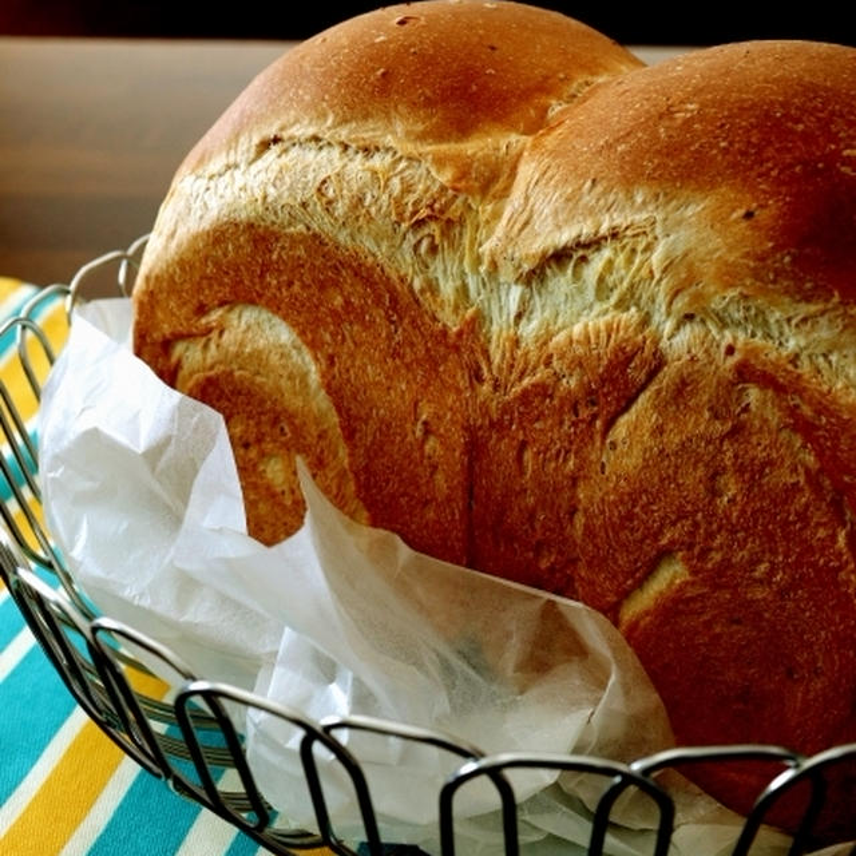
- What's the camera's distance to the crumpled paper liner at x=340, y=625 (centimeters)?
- From where the picture was taken, the crumpled paper liner at x=340, y=625 is about 43.5 centimeters away.
